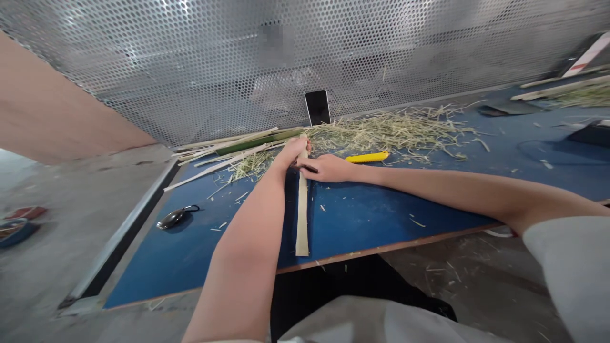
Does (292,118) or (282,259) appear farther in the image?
(292,118)

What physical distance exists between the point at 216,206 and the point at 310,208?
23.4cm

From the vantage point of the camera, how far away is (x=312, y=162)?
0.329 m

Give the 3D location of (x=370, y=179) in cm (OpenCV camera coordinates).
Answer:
(15.1, 2.4, 32.5)

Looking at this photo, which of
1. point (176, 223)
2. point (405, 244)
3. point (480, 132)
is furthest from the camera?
point (480, 132)

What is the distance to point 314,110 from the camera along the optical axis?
1.834 ft

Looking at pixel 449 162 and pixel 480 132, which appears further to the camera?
pixel 480 132

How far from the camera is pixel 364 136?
0.500 metres

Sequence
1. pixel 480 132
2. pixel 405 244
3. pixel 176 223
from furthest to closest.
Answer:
pixel 480 132, pixel 176 223, pixel 405 244

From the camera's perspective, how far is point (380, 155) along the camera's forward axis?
1.326 ft

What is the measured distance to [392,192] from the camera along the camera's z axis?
32.3 centimetres

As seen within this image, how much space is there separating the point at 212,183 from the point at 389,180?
1.537 ft

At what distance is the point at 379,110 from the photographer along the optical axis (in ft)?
2.123

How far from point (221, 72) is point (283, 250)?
0.635m

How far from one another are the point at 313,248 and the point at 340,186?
177mm

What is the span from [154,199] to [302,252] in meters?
0.527

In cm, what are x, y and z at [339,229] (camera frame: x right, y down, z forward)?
(7.2, 14.6, 27.7)

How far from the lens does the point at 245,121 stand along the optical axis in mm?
585

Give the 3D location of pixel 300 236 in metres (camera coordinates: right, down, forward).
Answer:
(-0.002, 0.157, 0.267)

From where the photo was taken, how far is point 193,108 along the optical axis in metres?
0.510

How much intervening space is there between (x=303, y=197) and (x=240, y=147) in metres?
0.371

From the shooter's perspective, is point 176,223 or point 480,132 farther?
point 480,132

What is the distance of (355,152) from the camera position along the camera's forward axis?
0.454m
